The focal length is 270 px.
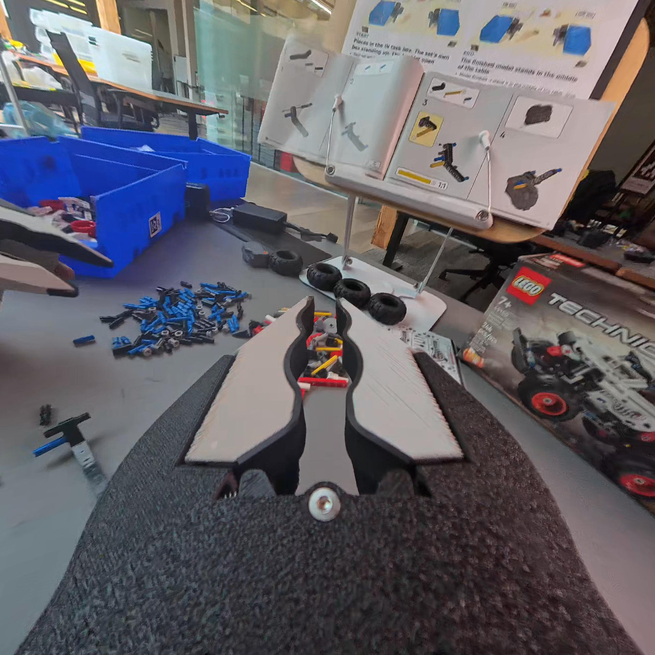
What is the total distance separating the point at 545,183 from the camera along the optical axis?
0.30m

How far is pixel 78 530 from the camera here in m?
0.16

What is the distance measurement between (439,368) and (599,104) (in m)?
0.39

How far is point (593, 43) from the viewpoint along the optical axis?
0.28 metres

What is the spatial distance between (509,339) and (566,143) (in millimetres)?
212

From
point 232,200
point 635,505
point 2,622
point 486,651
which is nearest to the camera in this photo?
point 486,651

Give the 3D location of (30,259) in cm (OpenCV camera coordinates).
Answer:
(-24.4, -5.6, 22.6)

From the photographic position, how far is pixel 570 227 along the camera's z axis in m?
1.57

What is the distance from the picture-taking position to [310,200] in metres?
3.65

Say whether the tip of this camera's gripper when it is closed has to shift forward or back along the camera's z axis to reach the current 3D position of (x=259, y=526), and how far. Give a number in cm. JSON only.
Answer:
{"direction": "back", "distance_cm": 10.4}

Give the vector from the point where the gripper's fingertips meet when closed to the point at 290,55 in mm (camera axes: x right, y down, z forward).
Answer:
(-48, -336, 202)

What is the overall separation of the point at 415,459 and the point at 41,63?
19.669ft

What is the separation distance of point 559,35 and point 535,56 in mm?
25

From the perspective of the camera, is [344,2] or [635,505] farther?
[344,2]

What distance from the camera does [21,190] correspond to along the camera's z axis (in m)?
0.41

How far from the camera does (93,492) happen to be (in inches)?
6.96

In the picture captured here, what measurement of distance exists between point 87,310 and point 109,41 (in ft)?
15.06

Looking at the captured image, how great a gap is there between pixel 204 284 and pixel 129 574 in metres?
0.38

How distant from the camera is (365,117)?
33.8 cm

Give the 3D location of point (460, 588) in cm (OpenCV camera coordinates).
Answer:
(2.0, 4.0, 4.2)

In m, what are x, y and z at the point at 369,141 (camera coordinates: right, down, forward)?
(0.051, -0.229, 0.338)

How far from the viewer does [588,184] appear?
183.0 cm

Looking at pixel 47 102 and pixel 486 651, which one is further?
pixel 47 102

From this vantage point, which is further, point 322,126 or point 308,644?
point 322,126

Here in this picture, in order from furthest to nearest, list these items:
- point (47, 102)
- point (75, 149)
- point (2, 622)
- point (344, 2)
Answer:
point (47, 102), point (75, 149), point (344, 2), point (2, 622)

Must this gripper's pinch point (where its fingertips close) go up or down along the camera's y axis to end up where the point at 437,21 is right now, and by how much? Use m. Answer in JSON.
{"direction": "up", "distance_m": 0.334}

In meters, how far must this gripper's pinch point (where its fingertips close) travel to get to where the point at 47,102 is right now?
2.94
